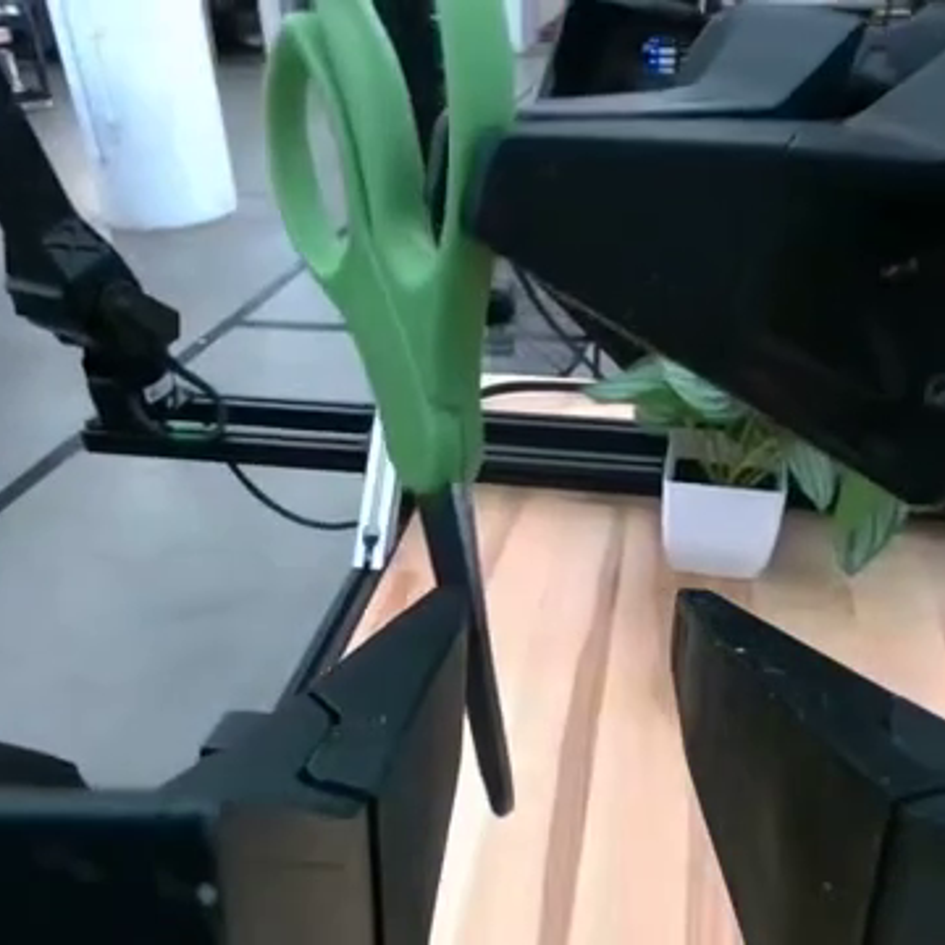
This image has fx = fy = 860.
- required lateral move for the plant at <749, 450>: right
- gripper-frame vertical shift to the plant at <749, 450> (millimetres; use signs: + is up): -97
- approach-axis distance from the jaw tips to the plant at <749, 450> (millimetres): 349
